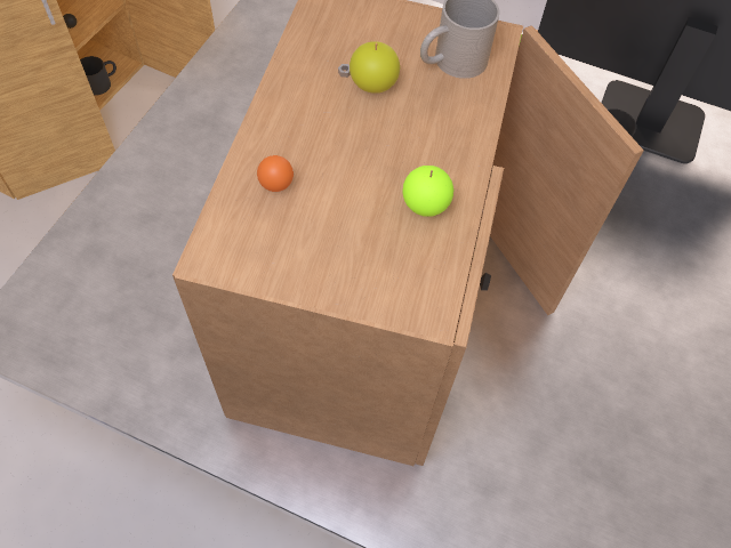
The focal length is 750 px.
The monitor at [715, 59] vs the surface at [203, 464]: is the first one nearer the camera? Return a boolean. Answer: false
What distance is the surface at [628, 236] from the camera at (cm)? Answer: 145 cm
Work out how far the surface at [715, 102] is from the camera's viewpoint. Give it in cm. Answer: 149 cm
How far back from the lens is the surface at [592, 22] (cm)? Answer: 146 cm
